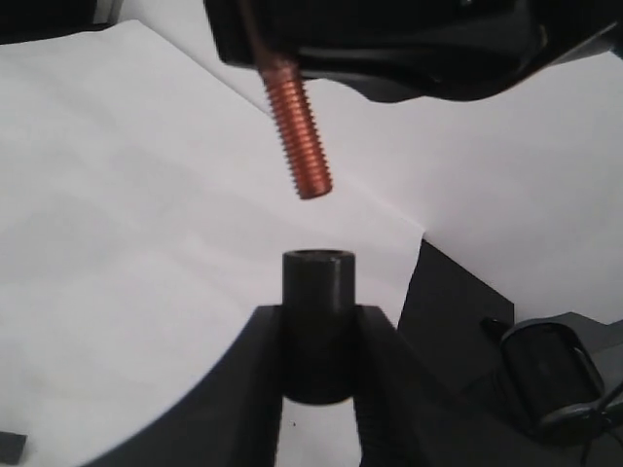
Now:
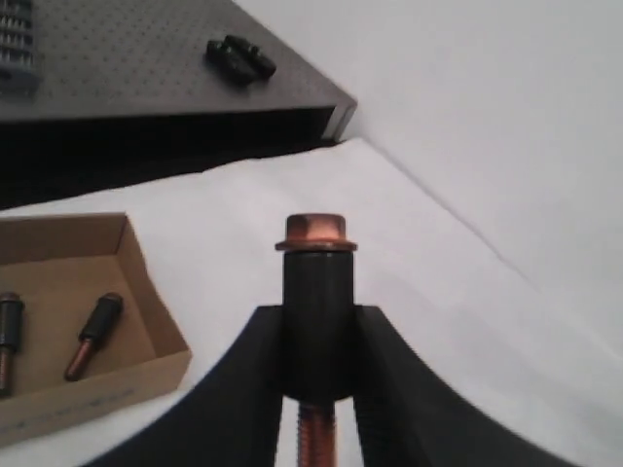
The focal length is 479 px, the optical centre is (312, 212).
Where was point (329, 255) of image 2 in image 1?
moved
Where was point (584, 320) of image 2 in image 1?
[367, 176]
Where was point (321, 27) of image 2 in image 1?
out of view
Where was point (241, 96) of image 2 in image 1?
out of view
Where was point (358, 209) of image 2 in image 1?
[135, 95]
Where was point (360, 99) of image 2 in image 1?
out of view
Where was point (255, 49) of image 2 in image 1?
out of view
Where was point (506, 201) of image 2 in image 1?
hidden
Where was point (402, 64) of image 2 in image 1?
out of view
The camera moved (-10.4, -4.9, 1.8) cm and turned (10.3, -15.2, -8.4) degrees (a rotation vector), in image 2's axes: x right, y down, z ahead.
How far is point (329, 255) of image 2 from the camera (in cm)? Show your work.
Match in image 1: it moved, so can't triangulate
Estimated depth ~ 10.9 cm
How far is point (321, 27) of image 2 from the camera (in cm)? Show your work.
Match in image 1: out of view, so can't triangulate
Estimated depth ~ 85.5 cm
